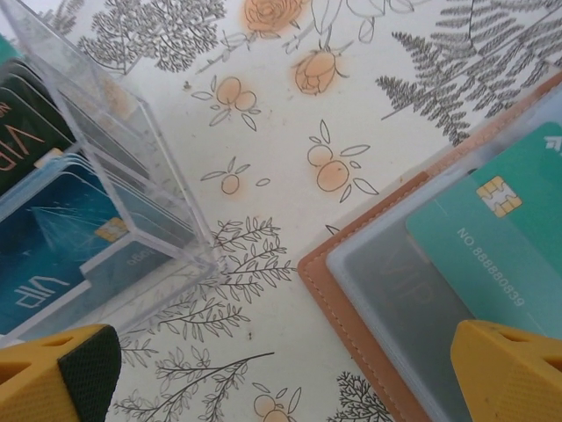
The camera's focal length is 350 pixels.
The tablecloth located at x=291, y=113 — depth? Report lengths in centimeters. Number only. 14.3
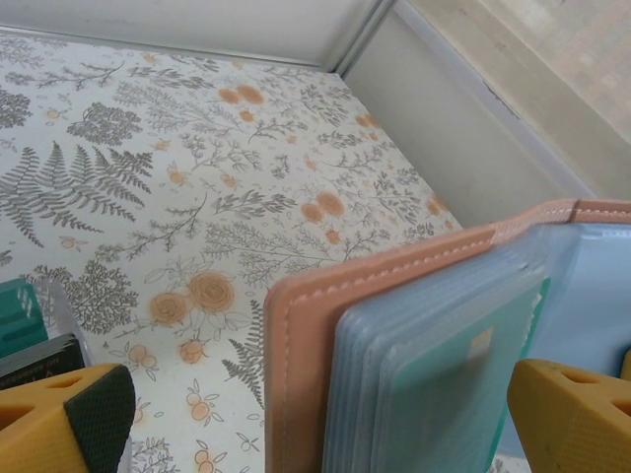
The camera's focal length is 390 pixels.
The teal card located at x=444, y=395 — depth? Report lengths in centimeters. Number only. 8.4
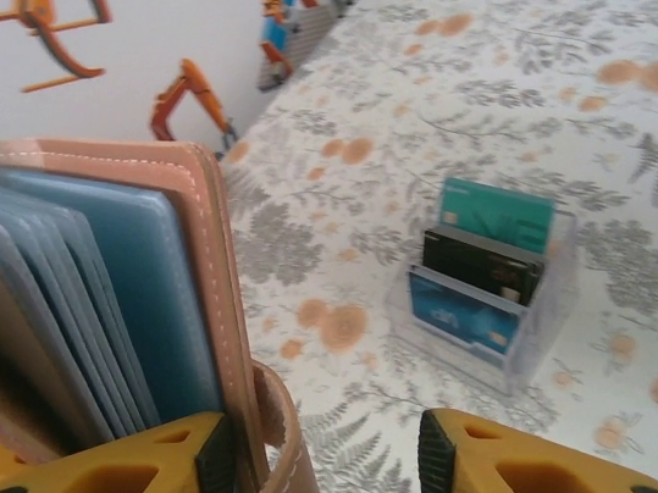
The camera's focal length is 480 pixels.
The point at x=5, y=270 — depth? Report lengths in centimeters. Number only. 6.2
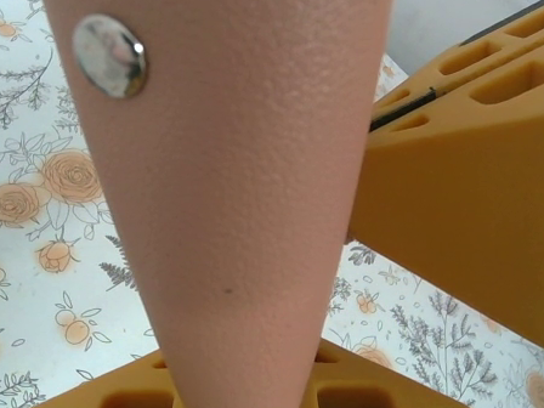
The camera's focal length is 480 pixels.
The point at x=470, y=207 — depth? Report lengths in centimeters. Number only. 6.8
